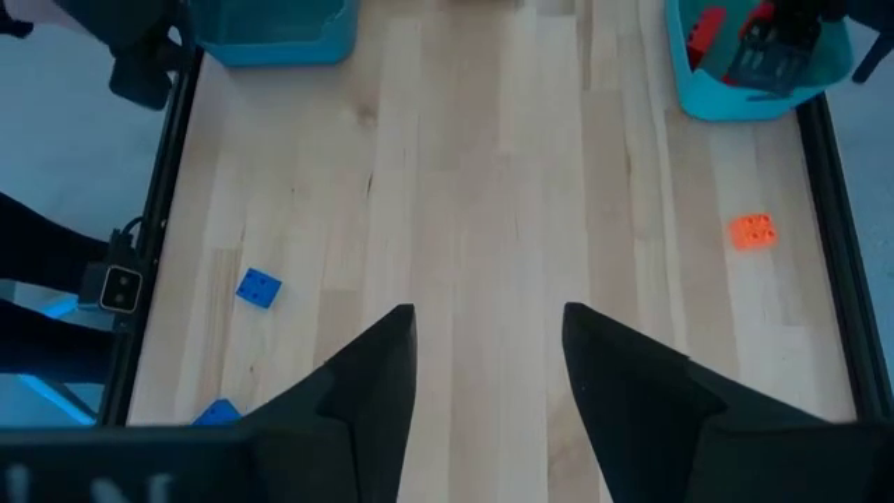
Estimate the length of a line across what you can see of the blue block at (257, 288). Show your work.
Real span: about 3.6 cm
Edges: (243, 281), (274, 296)
Apparent span = sqrt((274 - 243)^2 + (296 - 281)^2) = 34 px
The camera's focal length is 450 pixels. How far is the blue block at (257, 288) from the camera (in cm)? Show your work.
Depth = focal length * real span / apparent span = 450 * 3.6 / 34 = 47.6 cm
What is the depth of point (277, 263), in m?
0.499
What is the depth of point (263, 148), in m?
0.537
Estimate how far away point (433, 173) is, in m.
0.516
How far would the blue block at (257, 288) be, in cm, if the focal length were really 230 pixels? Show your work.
Depth = focal length * real span / apparent span = 230 * 3.6 / 34 = 24.4 cm
